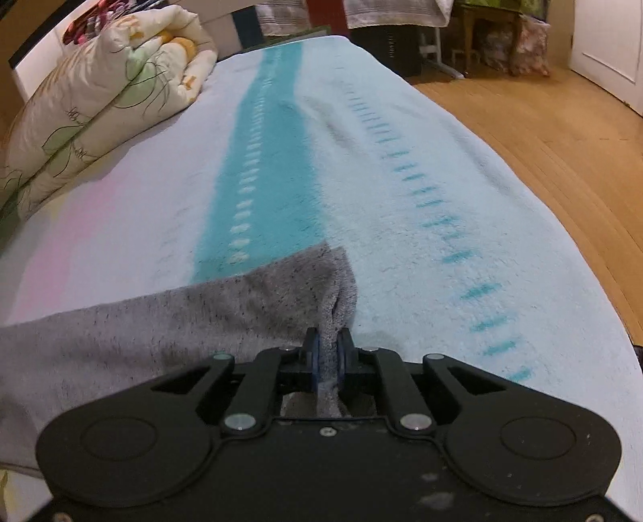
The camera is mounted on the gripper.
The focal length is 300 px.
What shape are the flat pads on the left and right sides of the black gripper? Round, like discs
Quick one: how much further out is pixel <355, 266> than pixel <517, 355>? Use a full sentence. Pixel <355, 266> sits deeper in the scene than pixel <517, 355>, by 5.8 cm.
If I'm looking through this camera, how far away is the spot at <161, 321>? Use a full sentence. From the viewpoint of this photo, the spot at <161, 321> is 17.1 cm away.
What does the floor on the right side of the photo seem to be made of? Wood or wood-look laminate
How far is pixel <387, 186> from me, looking through this camera? Use a full sentence. Relative to the camera, pixel <387, 186> sits at a depth of 24.8 cm.
How do pixel <232, 313> and pixel <350, 201> compare, which is closer to the camera? Use a full sentence. Between pixel <232, 313> and pixel <350, 201>, the one that comes first in depth is pixel <232, 313>.
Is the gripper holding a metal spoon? No, the gripper is holding a piece of grey fabric.
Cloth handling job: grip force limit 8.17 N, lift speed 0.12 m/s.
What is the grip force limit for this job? 8.17 N
